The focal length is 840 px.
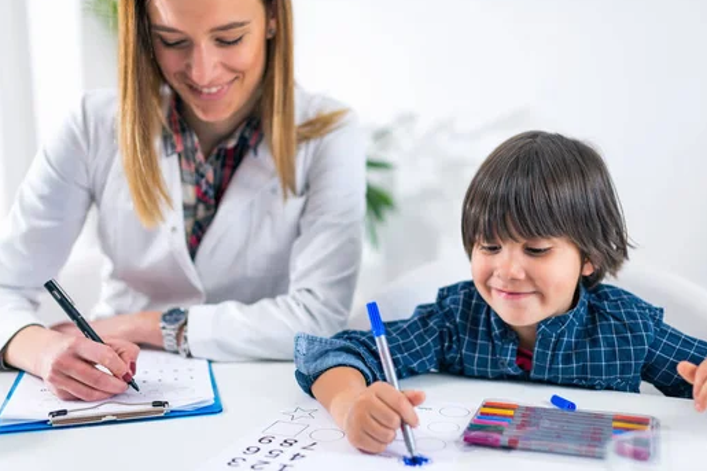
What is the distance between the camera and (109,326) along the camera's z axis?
4.09ft

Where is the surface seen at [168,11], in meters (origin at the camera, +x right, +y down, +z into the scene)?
(-0.26, -0.32, 1.20)

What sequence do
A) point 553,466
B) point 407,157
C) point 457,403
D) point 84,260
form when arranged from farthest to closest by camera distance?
point 407,157
point 84,260
point 457,403
point 553,466

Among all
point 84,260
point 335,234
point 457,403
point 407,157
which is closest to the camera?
point 457,403

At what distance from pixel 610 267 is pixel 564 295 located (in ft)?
0.36

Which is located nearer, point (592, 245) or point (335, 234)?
point (592, 245)

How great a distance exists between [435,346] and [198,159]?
53 centimetres

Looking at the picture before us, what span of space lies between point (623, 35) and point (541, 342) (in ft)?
3.80

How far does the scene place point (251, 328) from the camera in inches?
46.9

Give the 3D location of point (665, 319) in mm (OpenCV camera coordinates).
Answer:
(466, 125, 1237)

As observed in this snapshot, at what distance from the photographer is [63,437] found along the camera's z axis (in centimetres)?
86

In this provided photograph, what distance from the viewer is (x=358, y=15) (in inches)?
92.9

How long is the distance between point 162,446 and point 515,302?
1.49 feet

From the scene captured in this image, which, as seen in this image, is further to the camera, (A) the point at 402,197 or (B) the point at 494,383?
(A) the point at 402,197

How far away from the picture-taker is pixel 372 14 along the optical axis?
2339 mm

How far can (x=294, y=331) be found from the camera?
1.21 metres

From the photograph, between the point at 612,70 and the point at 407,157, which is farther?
the point at 407,157

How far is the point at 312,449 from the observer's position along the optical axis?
817mm

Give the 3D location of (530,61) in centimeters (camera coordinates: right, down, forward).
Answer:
(45, -44, 210)

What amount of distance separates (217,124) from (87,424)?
0.64 metres

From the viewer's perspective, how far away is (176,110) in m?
1.38

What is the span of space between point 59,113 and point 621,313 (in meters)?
1.90

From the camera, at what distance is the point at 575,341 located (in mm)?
1075
